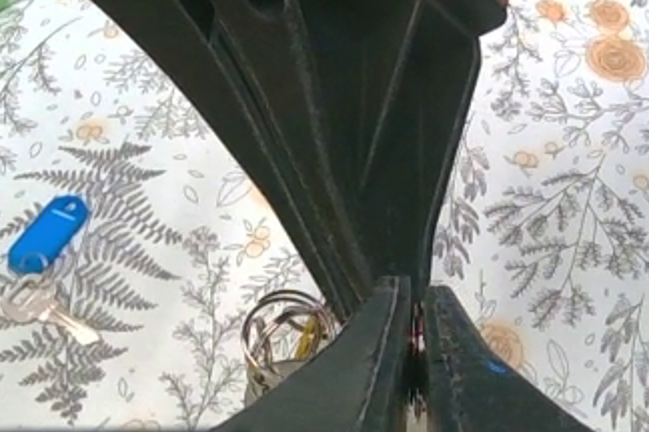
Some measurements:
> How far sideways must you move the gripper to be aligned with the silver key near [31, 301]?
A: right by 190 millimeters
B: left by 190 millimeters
B
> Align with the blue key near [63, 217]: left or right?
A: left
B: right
A
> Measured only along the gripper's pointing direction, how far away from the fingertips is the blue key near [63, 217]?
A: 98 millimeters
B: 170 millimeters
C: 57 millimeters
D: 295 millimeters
B
